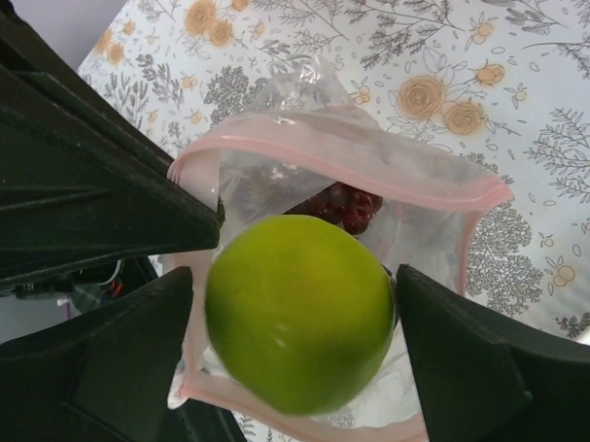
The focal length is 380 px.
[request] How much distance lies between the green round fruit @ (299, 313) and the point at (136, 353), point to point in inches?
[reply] ~1.8in
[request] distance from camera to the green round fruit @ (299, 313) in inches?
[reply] It's roughly 4.6in from the lens.
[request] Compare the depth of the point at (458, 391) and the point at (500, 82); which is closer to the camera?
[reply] the point at (458, 391)
